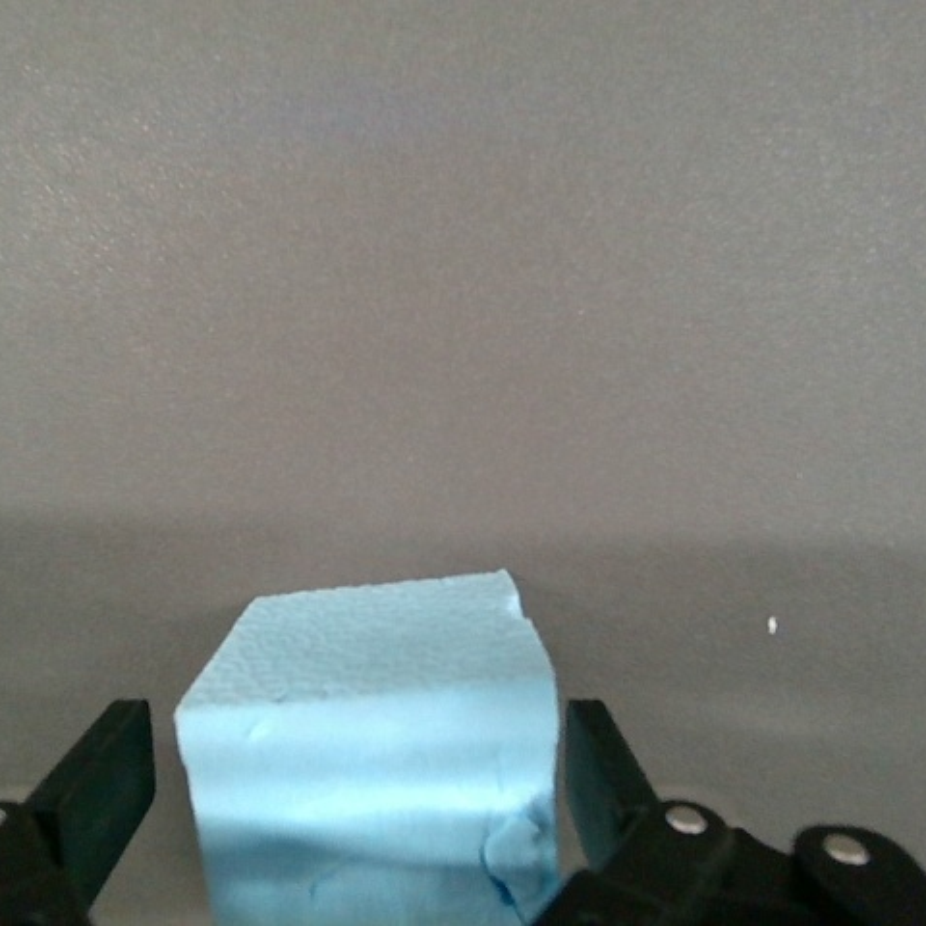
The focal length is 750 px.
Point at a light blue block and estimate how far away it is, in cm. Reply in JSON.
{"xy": [369, 732], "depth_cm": 11.4}
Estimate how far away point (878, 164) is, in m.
0.155
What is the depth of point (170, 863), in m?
0.173
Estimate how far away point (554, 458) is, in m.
0.162
